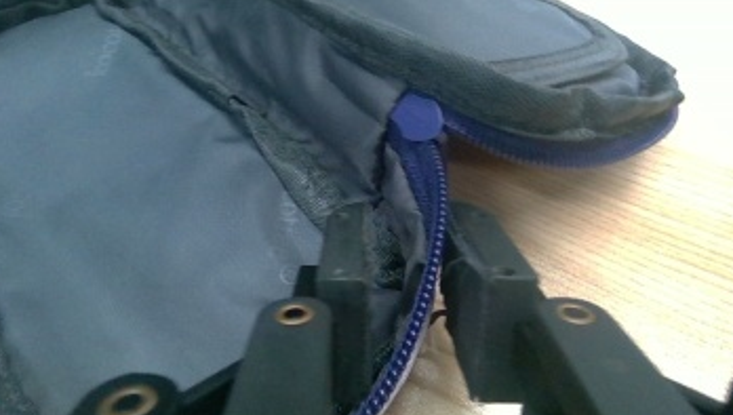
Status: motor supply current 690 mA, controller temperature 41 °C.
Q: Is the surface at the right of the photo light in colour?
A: Yes, the surface at the right is light in colour.
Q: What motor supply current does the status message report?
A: The status message reports a motor supply current of 690 mA.
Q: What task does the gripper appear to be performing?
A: The gripper appears to be manipulating the zipper of a bag, perhaps to open or close it.
Q: Give me the depth of the round blue zipper stop at <413, 121>. Use inches.
A: 4.2
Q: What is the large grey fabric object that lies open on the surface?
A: It appears to be a bag or pouch.
